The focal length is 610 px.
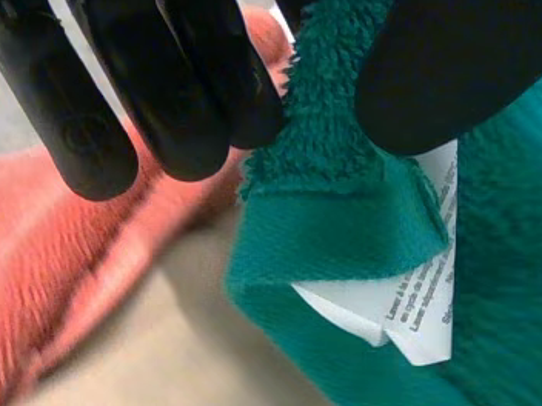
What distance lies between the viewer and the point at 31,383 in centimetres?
15.1

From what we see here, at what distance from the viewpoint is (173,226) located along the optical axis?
174mm

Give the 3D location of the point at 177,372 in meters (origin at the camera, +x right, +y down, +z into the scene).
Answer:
(-0.023, 0.042, 0.148)

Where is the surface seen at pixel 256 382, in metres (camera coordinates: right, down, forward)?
(-0.004, 0.044, 0.149)

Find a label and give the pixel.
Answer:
(413,306)

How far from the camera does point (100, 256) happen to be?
172 mm

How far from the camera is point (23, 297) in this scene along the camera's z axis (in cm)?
15.9

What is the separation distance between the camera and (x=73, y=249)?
170mm

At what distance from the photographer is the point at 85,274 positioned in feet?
0.553

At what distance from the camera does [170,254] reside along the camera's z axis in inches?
6.63

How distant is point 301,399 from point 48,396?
0.062 m

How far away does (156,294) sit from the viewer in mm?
161

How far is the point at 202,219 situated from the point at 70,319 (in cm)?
4.6
